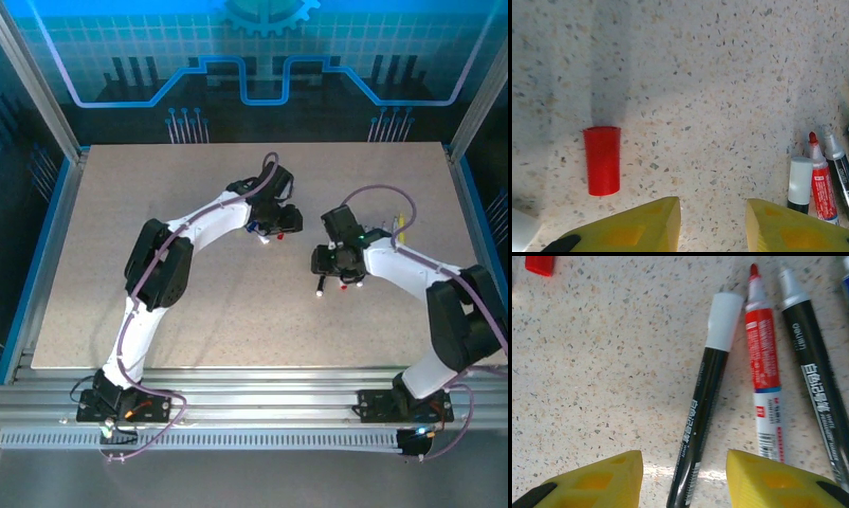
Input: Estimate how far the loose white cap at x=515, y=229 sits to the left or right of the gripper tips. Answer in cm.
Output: Left: 9.0 centimeters
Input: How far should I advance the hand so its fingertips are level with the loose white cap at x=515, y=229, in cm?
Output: 0.9 centimeters
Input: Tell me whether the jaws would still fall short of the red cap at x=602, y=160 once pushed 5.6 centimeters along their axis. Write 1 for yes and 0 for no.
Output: 0
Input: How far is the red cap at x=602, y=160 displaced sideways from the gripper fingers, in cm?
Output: Left: 5.1 centimeters
